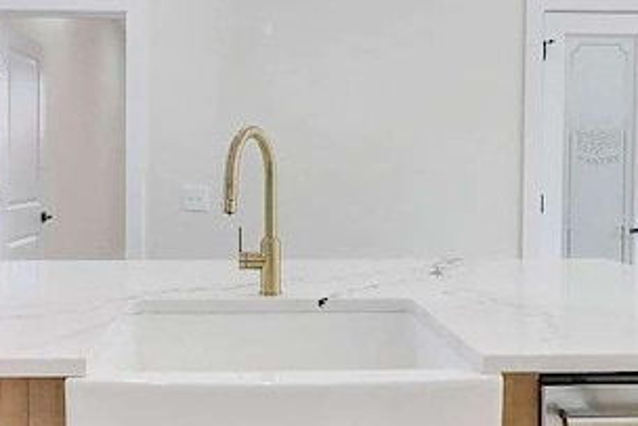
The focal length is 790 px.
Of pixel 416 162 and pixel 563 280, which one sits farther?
pixel 416 162

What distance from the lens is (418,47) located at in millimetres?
3833

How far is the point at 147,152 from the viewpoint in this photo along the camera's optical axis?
3.72m

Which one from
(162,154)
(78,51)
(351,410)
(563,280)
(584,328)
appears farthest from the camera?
(78,51)

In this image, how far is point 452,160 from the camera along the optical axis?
3.90 meters

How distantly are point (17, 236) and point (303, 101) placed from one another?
64.1 inches

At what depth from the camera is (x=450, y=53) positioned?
385cm

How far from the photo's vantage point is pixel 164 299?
5.52 feet

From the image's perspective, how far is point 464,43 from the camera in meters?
3.85

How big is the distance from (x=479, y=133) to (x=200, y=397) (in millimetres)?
3000

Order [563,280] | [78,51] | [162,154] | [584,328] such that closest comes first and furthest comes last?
1. [584,328]
2. [563,280]
3. [162,154]
4. [78,51]

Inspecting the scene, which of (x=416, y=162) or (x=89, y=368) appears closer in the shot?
(x=89, y=368)

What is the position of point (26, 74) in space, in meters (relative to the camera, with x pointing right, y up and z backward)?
(-1.60, 0.76, -4.18)

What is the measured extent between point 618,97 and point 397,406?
3.18m

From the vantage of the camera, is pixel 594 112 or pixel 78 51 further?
pixel 78 51

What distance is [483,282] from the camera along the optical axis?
78.3 inches

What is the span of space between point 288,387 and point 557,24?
319 centimetres

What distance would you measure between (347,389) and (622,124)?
3.20 metres

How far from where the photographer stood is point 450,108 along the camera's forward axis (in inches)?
152

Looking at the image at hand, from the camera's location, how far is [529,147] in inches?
152

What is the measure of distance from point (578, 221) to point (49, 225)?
2.88m

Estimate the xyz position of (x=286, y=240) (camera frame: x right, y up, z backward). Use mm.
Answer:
(-163, -132, -3852)

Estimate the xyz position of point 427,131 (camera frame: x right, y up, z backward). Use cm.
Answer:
(51, 40, -387)
